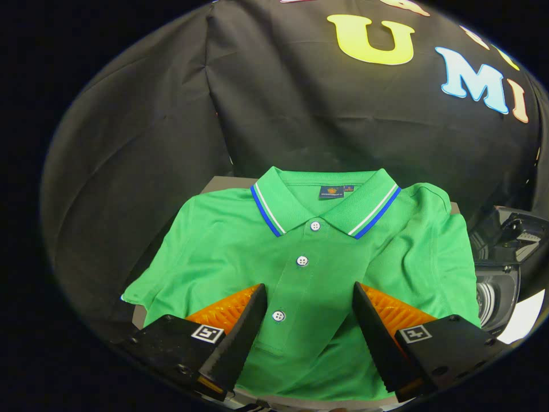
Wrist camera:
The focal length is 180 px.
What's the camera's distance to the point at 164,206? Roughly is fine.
574 millimeters
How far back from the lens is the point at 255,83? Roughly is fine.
551 millimeters
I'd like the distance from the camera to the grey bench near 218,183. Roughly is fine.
292 millimeters
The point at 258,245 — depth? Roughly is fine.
174 millimeters
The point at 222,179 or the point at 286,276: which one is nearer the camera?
The point at 286,276
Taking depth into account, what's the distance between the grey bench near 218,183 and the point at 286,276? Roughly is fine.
213 millimeters
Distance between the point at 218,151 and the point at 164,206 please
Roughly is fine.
344 millimeters
